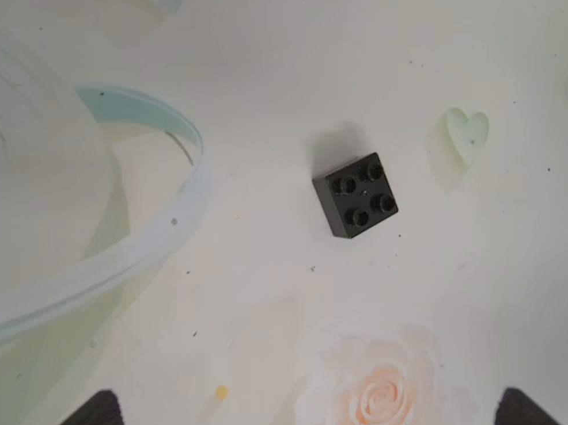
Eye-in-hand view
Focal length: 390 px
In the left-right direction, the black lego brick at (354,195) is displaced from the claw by 21 millimeters right.
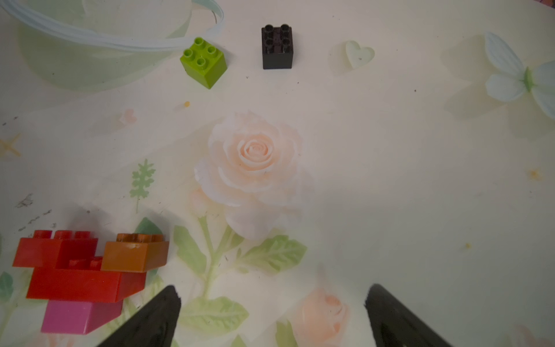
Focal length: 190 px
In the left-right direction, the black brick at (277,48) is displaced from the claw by 3 millimeters right.
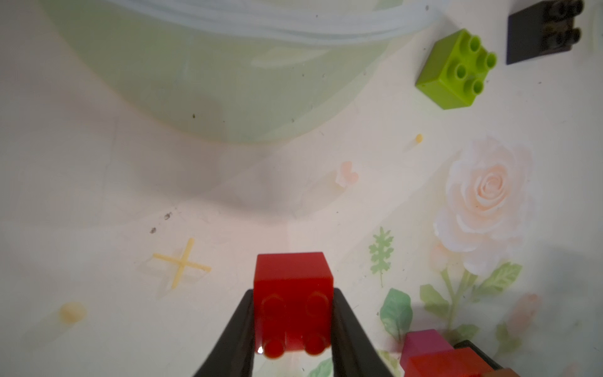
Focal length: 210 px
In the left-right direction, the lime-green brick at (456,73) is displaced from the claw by 103 millimeters right.
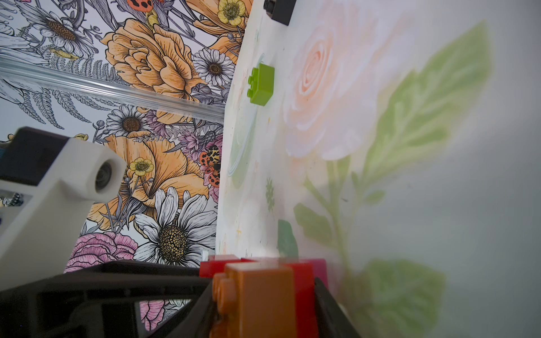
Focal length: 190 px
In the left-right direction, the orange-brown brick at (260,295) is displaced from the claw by 2 millimeters left.
